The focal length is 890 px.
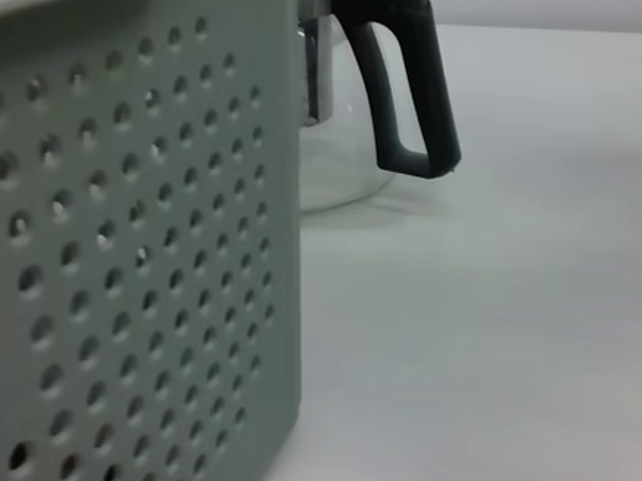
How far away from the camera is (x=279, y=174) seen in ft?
0.77

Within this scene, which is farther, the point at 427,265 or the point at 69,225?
the point at 427,265

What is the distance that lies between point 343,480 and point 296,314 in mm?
54

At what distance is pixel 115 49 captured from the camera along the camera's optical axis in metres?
0.17

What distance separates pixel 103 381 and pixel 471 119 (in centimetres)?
43.4

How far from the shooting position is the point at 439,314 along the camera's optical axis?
0.36 metres

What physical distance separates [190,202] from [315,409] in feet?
0.42

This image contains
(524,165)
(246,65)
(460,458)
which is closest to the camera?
(246,65)

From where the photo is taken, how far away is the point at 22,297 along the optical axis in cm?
15.4

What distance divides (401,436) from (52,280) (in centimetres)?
16.0

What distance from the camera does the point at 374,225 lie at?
438 mm

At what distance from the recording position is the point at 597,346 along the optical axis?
0.33 m

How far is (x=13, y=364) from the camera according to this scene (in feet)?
0.51

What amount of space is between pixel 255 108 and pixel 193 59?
31 millimetres

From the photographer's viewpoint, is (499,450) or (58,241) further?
(499,450)

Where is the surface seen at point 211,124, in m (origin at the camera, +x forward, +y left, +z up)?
(0.202, 0.025, 0.026)

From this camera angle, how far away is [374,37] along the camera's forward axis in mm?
426

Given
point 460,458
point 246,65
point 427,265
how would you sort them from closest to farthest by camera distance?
point 246,65 < point 460,458 < point 427,265

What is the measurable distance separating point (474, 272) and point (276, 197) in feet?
0.57

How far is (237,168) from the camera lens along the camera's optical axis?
214mm

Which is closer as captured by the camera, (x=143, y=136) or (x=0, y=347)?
(x=0, y=347)

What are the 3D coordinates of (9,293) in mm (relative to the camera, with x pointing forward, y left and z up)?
(151, 53, -9)

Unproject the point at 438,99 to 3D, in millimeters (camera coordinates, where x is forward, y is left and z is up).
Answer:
(413, -53, 65)
